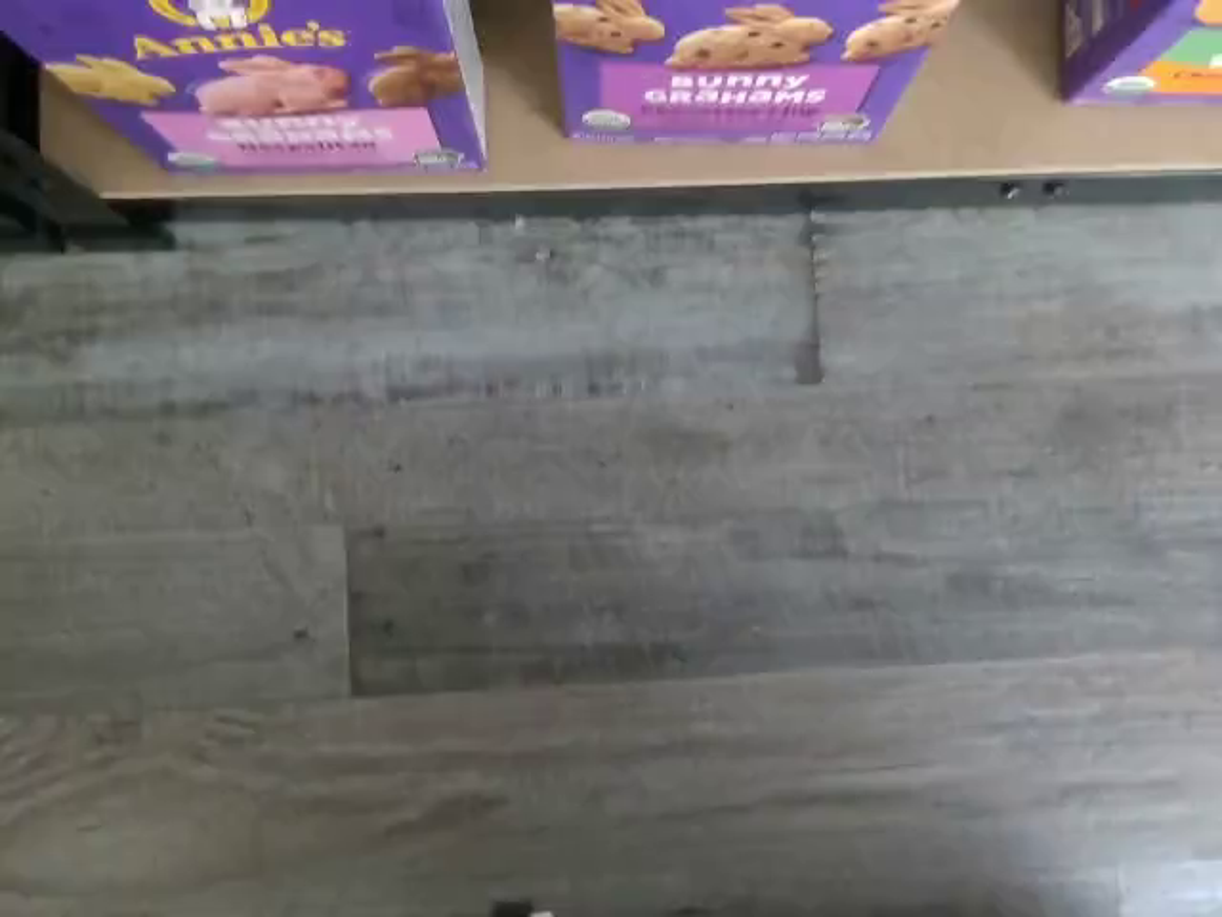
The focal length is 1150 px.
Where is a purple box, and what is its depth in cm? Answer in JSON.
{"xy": [655, 71], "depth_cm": 43.9}
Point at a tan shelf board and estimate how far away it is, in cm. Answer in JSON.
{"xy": [982, 113], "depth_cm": 52.1}
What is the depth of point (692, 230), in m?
0.586
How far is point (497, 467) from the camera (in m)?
0.574
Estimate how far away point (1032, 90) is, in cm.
52.2
